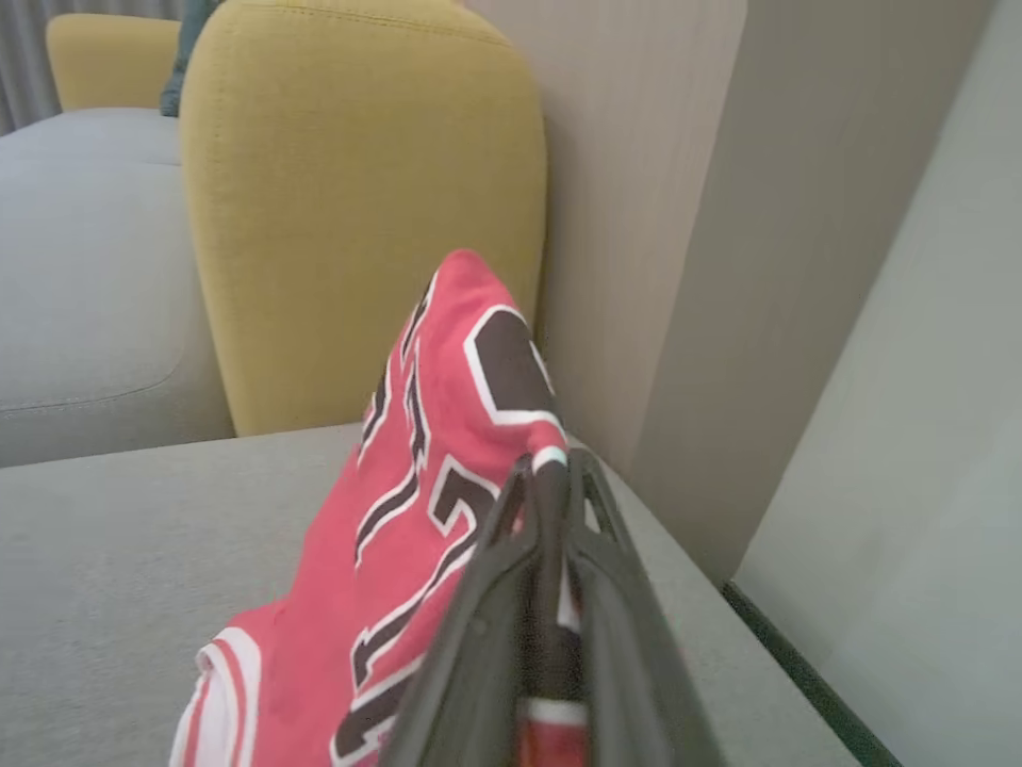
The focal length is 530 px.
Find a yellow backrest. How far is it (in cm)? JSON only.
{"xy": [361, 120], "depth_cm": 39.2}
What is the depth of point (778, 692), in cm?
28.5
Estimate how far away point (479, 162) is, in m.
0.445
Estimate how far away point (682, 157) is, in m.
0.363
